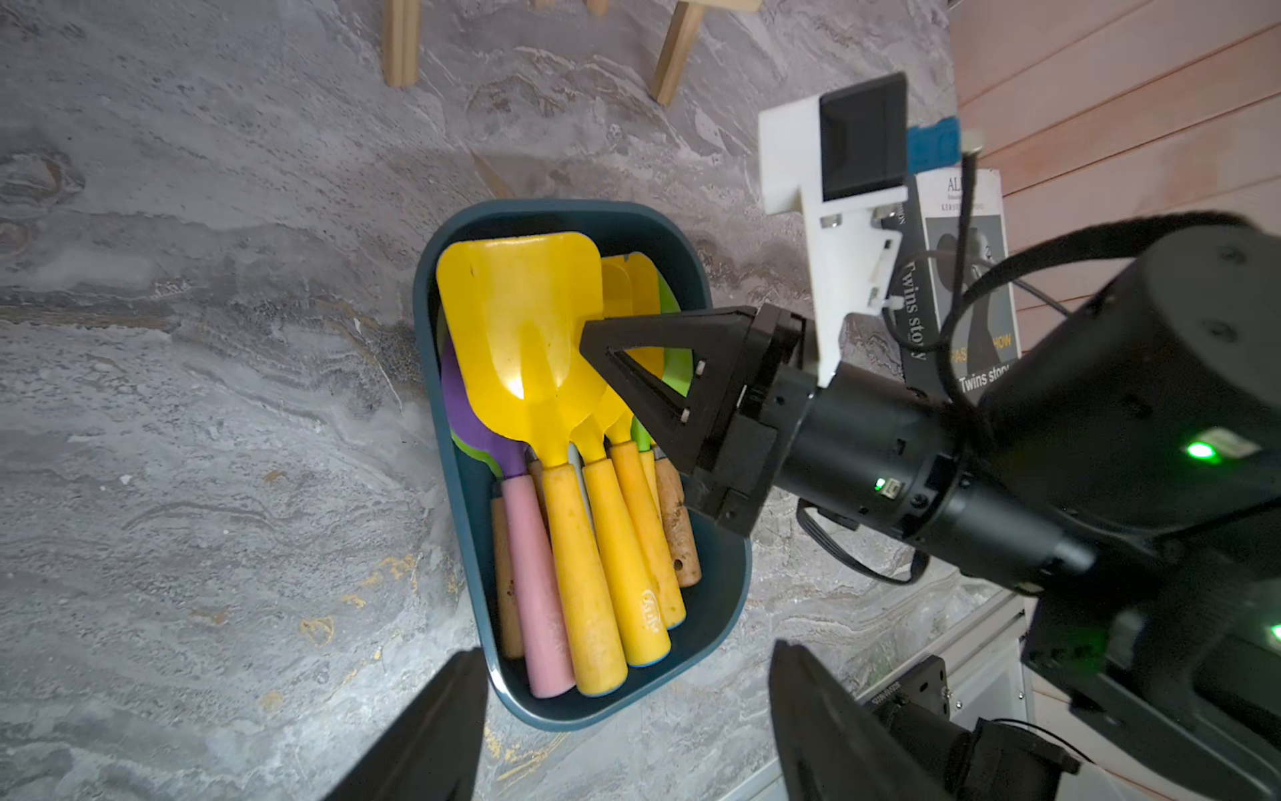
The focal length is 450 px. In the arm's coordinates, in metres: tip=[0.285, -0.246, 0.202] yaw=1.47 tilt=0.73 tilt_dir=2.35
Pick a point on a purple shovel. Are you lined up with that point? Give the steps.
Purple shovel: pixel (549, 665)
Going straight down, the gripper lands at: (468, 527)
Gap right in the image ≈ 0.029 m
Gap up in the image ≈ -0.055 m
Image right, in the arm's axes = (cos(yaw), sin(yaw)) = (cos(1.47), sin(1.47)) = (0.101, 0.995)
Image up, in the arm's axes = (-sin(yaw), cos(yaw)) = (-0.995, 0.101)
Move = gap right × image right + gap up × image up = 0.029 × (0.101, 0.995) + (-0.055) × (-0.995, 0.101) = (0.058, 0.023) m
New position = tip + move = (0.285, -0.246) + (0.058, 0.023) = (0.343, -0.223) m
Length of the move = √(0.058² + 0.023²) = 0.062 m
Lined up (within 0.02 m)? 0.062 ≥ 0.02, so no
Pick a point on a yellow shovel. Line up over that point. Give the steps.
Yellow shovel: pixel (518, 288)
Going straight down, the gripper lands at: (468, 527)
Gap right in the image ≈ 0.005 m
Gap up in the image ≈ 0.107 m
Image right, in the arm's axes = (cos(yaw), sin(yaw)) = (cos(1.47), sin(1.47)) = (0.101, 0.995)
Image up, in the arm's axes = (-sin(yaw), cos(yaw)) = (-0.995, 0.101)
Move = gap right × image right + gap up × image up = 0.005 × (0.101, 0.995) + 0.107 × (-0.995, 0.101) = (-0.106, 0.016) m
New position = tip + move = (0.285, -0.246) + (-0.106, 0.016) = (0.179, -0.230) m
Length of the move = √((-0.106)² + 0.016²) = 0.107 m
Lined up already (within 0.02 m)? 0.107 ≥ 0.02, so no
